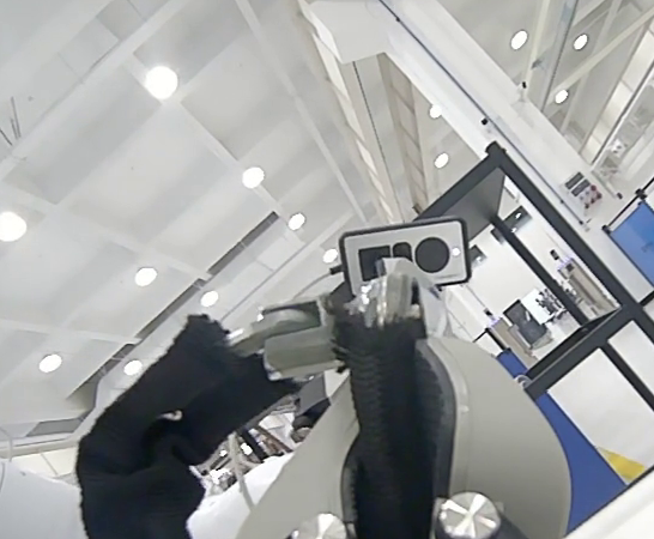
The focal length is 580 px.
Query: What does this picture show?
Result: It shows a gripper with black-covered fingers up close, with a light-coloured rectangular object with dark shapes on its face at the fingertips, in a large bright indoor space with a white ceiling and a black frame to the right.
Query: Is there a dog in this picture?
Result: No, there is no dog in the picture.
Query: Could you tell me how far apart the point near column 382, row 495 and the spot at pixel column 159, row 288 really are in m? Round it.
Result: 7.1 m.
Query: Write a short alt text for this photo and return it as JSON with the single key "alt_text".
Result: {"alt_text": "Upward view past black-covered robot gripper fingers holding a pale, dark-edged object under a white ceiling with round lights"}
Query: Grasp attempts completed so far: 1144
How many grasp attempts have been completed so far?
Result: So far, 1144 grasp attempts have been completed.
